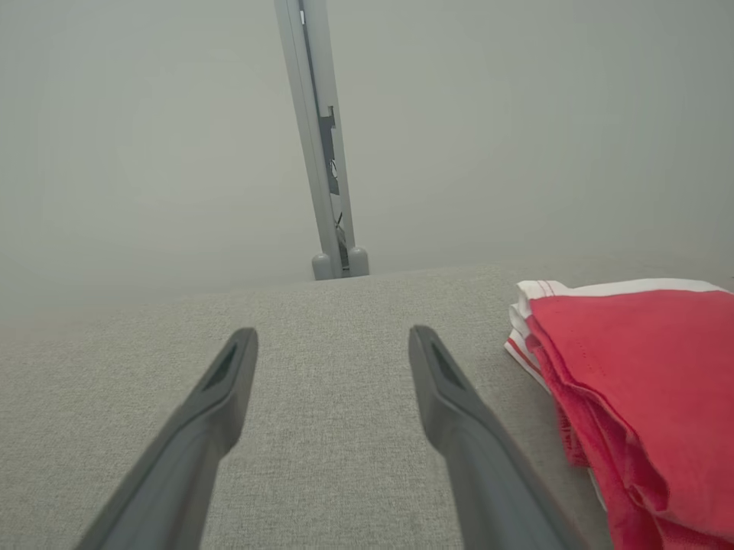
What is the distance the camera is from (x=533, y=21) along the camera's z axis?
1.867ft

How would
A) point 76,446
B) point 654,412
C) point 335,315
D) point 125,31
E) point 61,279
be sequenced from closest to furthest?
1. point 654,412
2. point 76,446
3. point 335,315
4. point 125,31
5. point 61,279

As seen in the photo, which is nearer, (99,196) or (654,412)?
(654,412)

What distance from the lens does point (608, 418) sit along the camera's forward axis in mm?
178

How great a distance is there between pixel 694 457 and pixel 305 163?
1.994ft

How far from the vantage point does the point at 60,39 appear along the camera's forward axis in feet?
1.676

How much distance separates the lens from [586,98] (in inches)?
24.91

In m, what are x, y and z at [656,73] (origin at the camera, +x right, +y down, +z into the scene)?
(0.449, -0.314, 0.618)

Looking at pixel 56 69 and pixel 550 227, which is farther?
pixel 550 227

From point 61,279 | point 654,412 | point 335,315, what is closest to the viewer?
point 654,412

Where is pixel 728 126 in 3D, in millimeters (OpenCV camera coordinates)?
(603, -249, 668)

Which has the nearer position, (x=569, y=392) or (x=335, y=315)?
(x=569, y=392)

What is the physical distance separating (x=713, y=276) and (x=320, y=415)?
0.366 m

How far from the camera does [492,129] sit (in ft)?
2.133

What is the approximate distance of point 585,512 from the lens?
190mm

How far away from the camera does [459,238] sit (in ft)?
2.476

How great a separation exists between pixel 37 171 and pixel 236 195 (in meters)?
0.359

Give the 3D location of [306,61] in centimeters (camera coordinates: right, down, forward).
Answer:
(-9.3, -32.9, 57.3)

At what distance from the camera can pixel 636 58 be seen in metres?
0.606

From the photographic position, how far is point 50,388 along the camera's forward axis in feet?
0.963

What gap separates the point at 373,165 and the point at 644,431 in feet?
1.897

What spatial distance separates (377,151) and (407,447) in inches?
20.97

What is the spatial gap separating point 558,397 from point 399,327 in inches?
5.70
